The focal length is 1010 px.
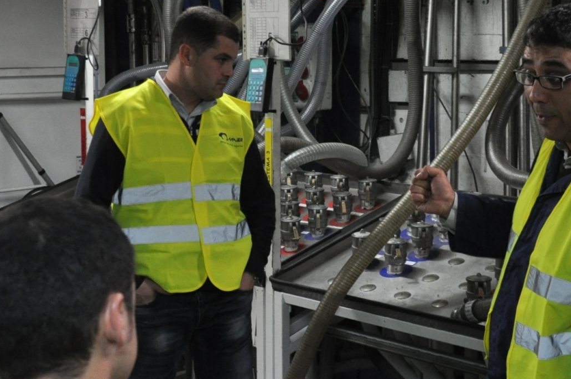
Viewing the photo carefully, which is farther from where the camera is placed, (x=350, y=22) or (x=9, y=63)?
(x=9, y=63)

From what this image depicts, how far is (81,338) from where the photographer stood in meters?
1.16

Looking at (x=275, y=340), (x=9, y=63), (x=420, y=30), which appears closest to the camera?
(x=275, y=340)

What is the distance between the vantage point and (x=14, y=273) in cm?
116

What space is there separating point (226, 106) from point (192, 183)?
285 mm

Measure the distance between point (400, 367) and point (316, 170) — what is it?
1.24m

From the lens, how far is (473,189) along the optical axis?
4427 millimetres

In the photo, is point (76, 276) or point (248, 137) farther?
point (248, 137)

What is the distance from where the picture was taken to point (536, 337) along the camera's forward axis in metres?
2.21

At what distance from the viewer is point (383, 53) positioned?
190 inches

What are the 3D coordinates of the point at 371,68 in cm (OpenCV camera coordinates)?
(41, -58, 482)

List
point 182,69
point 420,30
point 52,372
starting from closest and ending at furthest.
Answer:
point 52,372 → point 182,69 → point 420,30

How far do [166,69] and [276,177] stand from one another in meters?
0.55

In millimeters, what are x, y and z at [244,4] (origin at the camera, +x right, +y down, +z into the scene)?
(-142, -634, 3428)

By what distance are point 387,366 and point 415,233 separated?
0.78 meters

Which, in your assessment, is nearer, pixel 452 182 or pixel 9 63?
pixel 452 182

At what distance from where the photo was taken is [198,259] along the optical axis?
298 cm

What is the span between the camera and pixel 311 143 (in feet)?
13.9

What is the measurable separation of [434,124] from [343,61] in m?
0.62

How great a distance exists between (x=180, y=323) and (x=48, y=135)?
3.39 meters

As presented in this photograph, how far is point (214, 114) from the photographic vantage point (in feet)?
10.1

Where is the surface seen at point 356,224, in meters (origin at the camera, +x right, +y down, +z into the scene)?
(0.27, 0.14, 3.93)

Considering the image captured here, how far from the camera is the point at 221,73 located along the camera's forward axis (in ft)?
9.70
